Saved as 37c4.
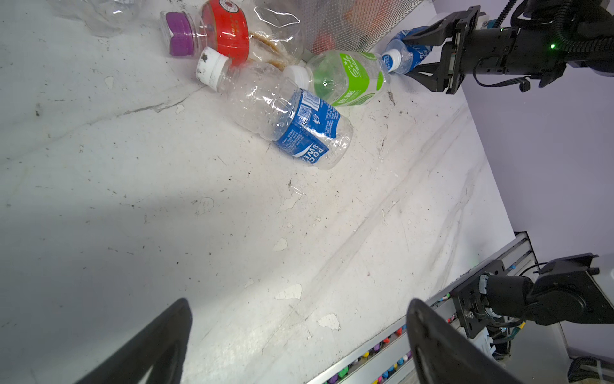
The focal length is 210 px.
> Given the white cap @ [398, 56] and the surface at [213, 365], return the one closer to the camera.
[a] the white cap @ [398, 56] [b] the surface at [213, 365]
[b]
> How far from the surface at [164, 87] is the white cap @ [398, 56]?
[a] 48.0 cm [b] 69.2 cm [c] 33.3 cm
[c]
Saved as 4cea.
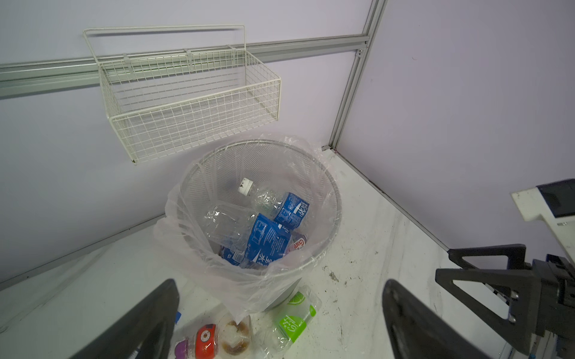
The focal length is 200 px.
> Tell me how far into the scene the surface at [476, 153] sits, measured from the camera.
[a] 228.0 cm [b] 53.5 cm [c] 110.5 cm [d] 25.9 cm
[b]
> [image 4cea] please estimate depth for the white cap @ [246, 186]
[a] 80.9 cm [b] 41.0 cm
[b]
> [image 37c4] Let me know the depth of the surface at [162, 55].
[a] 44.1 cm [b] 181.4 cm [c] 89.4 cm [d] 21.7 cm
[d]
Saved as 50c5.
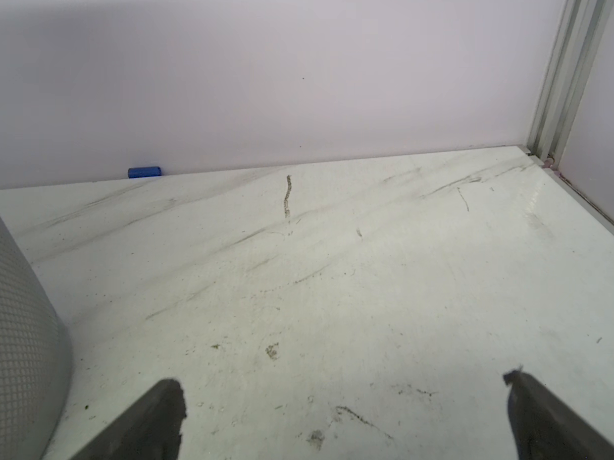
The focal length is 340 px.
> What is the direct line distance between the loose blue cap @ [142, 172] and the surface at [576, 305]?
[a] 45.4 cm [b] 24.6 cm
[a]
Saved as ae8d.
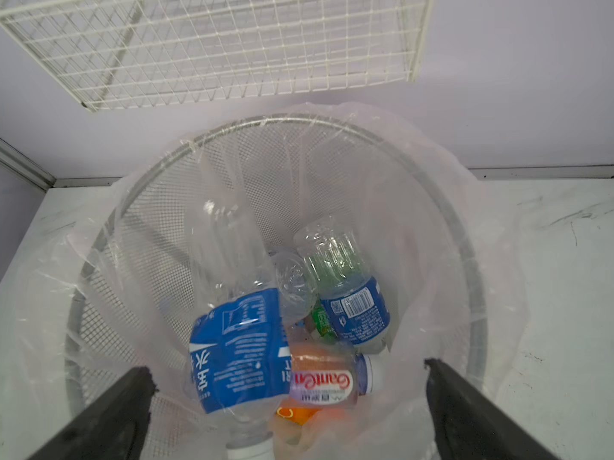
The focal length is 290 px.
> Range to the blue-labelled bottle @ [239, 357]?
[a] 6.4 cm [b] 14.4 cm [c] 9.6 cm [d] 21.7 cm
[d]
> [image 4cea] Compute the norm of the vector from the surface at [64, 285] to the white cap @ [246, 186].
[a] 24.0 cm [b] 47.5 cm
[b]
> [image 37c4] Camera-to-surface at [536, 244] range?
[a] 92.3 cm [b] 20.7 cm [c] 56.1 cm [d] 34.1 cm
[c]
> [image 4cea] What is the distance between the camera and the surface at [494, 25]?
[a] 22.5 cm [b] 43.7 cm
[b]
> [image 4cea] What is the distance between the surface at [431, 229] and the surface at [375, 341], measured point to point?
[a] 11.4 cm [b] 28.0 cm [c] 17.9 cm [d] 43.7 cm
[d]
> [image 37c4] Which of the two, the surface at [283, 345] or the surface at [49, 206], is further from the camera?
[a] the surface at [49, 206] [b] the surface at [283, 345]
[b]
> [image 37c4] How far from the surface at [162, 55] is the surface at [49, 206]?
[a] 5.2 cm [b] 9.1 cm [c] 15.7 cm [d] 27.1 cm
[c]
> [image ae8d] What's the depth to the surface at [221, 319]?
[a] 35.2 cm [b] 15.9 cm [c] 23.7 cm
[c]
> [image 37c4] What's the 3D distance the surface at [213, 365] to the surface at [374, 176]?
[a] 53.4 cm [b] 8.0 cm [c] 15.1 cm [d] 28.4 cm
[d]
